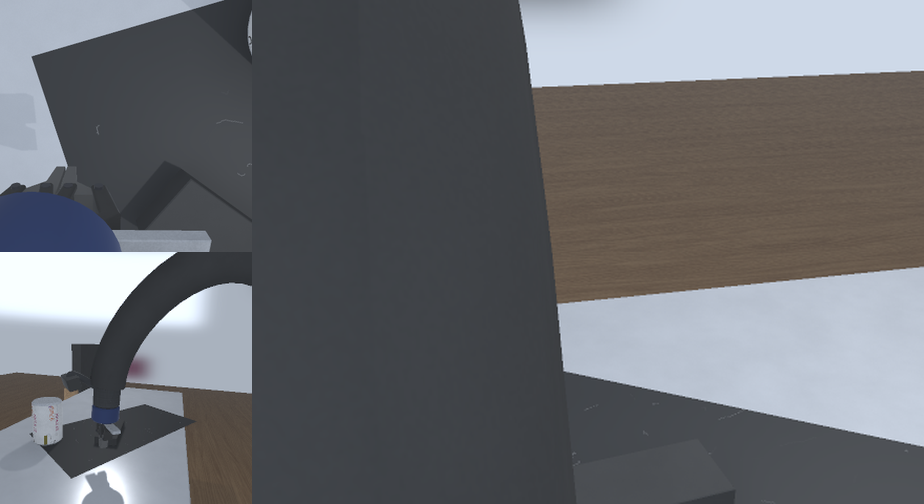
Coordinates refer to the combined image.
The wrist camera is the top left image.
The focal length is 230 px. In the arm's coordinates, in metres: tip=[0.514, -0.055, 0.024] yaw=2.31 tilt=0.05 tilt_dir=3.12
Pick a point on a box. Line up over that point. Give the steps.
Box: pixel (231, 235)
Spot straight below the gripper: (72, 157)
Offset right in the picture ≈ 0.125 m
Offset up in the picture ≈ -0.060 m
Picture right, in the arm's axes = (cos(yaw), sin(yaw)) = (cos(2.31), sin(2.31)) = (-0.674, 0.739)
Picture up, in the arm's axes = (-sin(yaw), cos(yaw)) = (-0.739, -0.674)
Move = offset right × picture right + offset up × picture up = 0.125 × (-0.674, 0.739) + (-0.060) × (-0.739, -0.674) = (-0.040, 0.133) m
New position = tip + move = (0.514, -0.055) + (-0.040, 0.133) = (0.474, 0.078) m
Length of the move = √((-0.040)² + 0.133²) = 0.139 m
Already lined up (within 0.02 m)? 0.139 ≥ 0.02, so no
